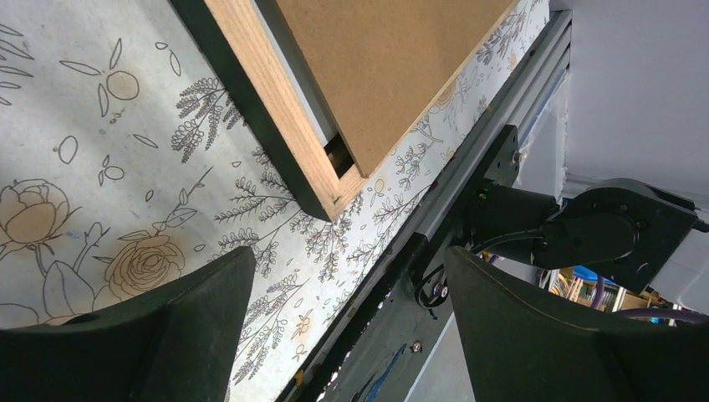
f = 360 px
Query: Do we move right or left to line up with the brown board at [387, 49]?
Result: Right
